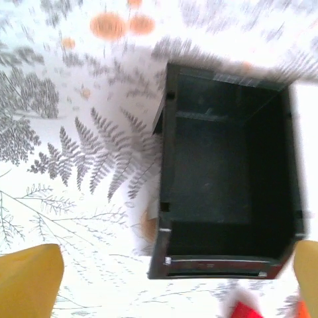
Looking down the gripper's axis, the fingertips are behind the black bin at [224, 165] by eighteen centimetres.
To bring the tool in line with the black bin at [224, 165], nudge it right.
